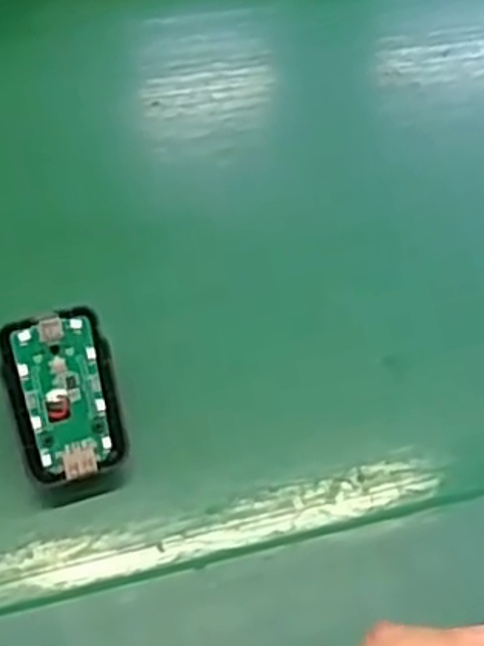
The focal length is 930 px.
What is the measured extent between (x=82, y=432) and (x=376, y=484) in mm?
129

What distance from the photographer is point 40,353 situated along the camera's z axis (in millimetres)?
388

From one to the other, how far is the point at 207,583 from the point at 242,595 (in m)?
0.015

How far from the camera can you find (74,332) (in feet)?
1.288

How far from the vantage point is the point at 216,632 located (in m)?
0.370

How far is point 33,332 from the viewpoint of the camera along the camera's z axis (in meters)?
0.387

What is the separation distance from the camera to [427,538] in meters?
0.398

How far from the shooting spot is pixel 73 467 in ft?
1.280

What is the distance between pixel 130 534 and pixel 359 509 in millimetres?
98

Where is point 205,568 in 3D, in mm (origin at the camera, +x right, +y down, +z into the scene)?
(-14, 95, 380)

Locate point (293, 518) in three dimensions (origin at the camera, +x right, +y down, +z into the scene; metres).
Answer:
(0.022, 0.082, 0.405)

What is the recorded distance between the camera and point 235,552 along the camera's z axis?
0.387 meters

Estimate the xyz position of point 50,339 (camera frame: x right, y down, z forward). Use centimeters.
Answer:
(-7.9, 0.6, 38.9)

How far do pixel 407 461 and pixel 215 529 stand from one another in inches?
3.59

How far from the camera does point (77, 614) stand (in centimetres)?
37.0

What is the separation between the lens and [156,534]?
397 millimetres
